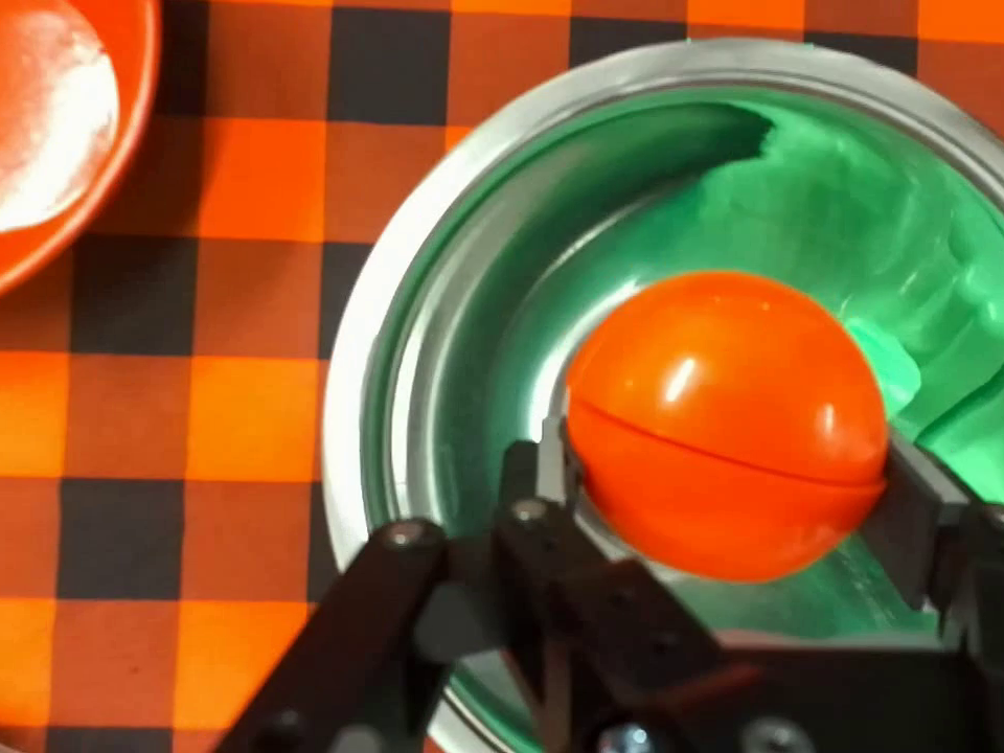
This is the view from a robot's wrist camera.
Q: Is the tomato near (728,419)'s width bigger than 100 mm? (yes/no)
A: No
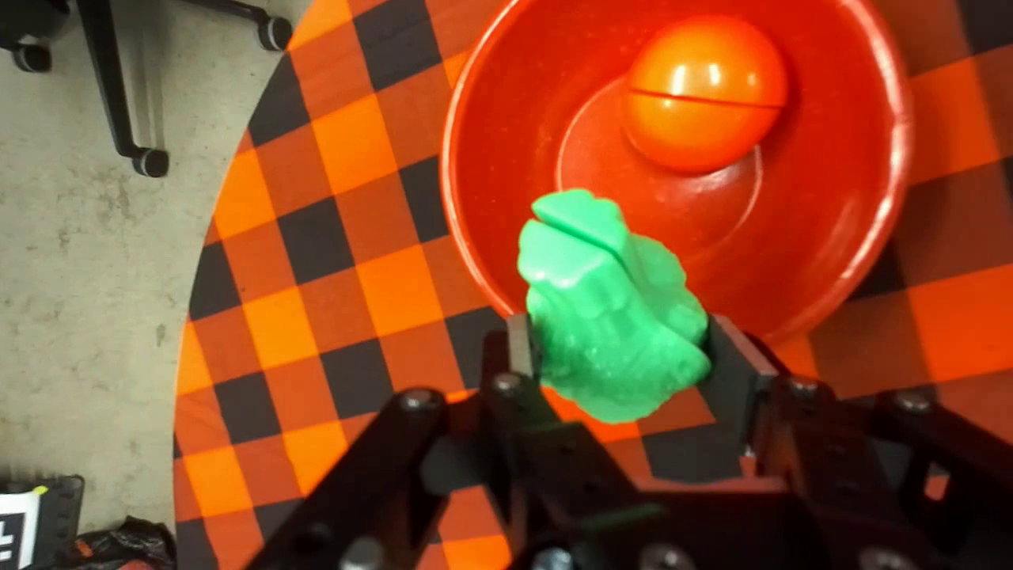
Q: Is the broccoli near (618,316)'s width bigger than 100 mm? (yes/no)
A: No
